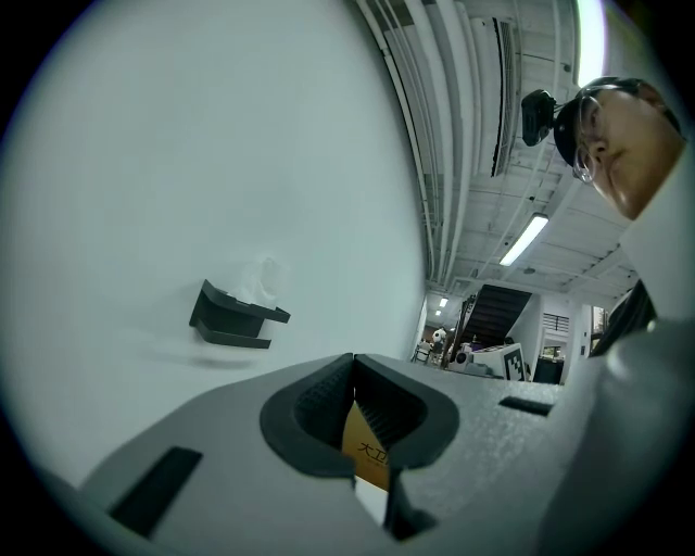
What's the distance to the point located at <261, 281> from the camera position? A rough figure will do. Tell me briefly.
Around 31 centimetres.
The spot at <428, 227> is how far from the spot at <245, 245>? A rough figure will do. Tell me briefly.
Looks like 203 centimetres.
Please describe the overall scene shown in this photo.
The photo is a wide fisheye view of an indoor space, with a large pale surface filling the left side and a dark gripper at the bottom. A person wearing glasses and a dark cap leans in from the right. Behind the person are a white ceiling with pipes and bright lights, and a dark staircase in the distance.
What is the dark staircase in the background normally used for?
It is normally used for walking between different levels of a building.
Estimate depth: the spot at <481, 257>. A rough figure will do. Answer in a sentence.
That's 251 centimetres.
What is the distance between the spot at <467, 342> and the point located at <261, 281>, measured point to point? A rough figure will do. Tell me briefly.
Roughly 464 centimetres.
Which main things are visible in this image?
Visible are a dark gripper, a yellowish item with dark characters on it, a dark angular object against a pale surface, a person wearing glasses, ceiling pipes, lights and a staircase.
